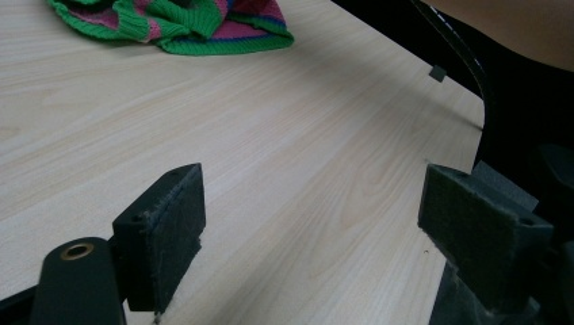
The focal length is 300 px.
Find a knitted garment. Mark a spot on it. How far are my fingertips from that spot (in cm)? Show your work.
Where the fingertips would meet: at (312, 182), depth ≈ 11.4 cm
Knitted garment: at (194, 27), depth ≈ 25.1 cm
Ahead = object depth − fingertip depth = 25.1 − 11.4 = 13.7 cm
Right of the fingertips ≈ -8.9 cm
Down from the fingertips ≈ -12.3 cm
Total distance = √(ahead² + right² + down²) = √(13.7² + (-8.9)² + (-12.3)²) = 20.4 cm
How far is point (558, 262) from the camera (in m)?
0.061
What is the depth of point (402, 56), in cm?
41.5
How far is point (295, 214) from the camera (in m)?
0.183
